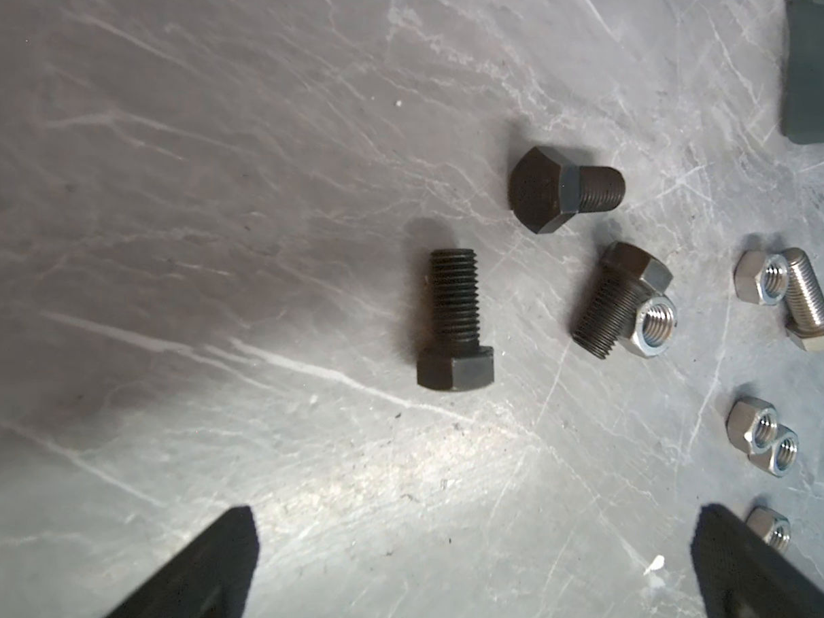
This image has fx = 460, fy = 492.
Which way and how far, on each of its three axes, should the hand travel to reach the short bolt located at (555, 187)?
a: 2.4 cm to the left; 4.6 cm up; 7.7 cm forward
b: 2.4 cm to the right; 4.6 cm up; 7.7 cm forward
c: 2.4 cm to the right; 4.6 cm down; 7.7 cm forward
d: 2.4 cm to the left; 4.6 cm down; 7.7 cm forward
b
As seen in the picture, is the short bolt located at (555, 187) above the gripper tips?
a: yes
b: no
a
